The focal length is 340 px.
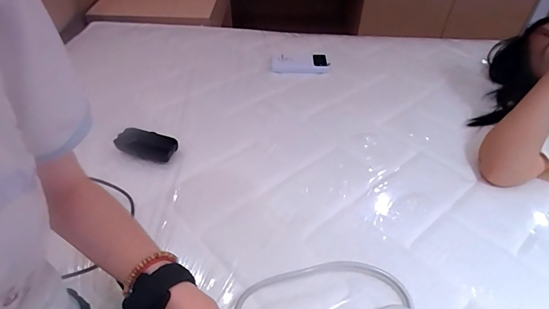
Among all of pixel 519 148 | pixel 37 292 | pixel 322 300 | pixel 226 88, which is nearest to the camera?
pixel 37 292

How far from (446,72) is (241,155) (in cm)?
61.3

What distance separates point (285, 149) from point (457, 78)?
1.738 feet

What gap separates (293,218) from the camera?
0.548m

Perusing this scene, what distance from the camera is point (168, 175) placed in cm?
59.6

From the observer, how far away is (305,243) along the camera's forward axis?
0.511 m

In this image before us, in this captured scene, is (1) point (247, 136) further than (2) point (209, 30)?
No

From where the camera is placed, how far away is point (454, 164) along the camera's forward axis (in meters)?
0.634

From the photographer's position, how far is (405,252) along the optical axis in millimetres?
492

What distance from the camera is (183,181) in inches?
24.08

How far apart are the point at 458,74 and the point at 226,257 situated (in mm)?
762

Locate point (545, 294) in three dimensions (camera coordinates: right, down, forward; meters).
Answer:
(0.355, 0.184, 0.452)

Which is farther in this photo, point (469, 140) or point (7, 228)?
point (469, 140)

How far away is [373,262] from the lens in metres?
0.474

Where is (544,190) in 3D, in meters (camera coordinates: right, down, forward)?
(0.463, 0.062, 0.592)

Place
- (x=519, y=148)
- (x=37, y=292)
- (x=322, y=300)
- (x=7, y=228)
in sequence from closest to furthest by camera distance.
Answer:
(x=7, y=228) < (x=37, y=292) < (x=322, y=300) < (x=519, y=148)

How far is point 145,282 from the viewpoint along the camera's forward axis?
1.004ft

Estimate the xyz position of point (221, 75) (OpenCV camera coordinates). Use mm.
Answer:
(-137, -203, 883)

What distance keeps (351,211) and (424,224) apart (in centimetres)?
11.3

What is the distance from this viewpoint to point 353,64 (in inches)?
36.40

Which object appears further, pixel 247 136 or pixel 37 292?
pixel 247 136

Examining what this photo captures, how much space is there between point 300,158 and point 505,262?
35.2cm

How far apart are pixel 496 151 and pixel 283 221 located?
1.305 ft
